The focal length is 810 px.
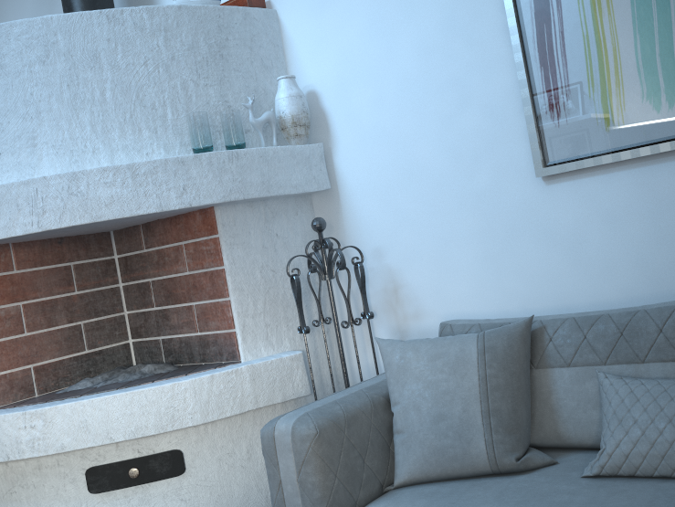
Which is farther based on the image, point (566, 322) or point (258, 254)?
point (258, 254)

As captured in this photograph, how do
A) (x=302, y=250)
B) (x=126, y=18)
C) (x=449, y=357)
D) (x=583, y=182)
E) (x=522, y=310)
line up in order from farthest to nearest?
1. (x=302, y=250)
2. (x=126, y=18)
3. (x=522, y=310)
4. (x=583, y=182)
5. (x=449, y=357)

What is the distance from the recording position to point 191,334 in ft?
12.7

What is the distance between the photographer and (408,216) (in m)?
3.66

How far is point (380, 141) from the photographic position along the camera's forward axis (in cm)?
371

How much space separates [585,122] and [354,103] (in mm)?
1143

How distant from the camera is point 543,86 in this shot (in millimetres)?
3135

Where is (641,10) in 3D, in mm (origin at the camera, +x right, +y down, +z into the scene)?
(1094, -873, 2862)

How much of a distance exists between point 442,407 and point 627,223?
111 centimetres

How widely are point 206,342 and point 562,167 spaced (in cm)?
178

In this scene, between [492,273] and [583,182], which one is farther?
[492,273]

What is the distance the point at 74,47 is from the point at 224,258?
1127mm

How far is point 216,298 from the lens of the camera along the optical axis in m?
3.71

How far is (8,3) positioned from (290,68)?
92.0 inches

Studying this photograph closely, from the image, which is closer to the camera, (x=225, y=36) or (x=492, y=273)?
(x=492, y=273)

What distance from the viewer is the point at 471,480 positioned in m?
2.43

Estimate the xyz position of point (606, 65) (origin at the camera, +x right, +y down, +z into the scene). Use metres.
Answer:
(1.00, -0.70, 2.97)

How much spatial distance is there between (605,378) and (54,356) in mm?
2554

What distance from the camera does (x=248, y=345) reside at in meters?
3.69

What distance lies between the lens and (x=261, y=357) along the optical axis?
3.72m

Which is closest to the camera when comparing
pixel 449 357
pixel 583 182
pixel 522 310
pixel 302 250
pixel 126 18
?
pixel 449 357

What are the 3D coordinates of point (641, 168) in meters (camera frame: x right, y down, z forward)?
(1.13, -0.31, 2.97)

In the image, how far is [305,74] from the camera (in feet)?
12.9
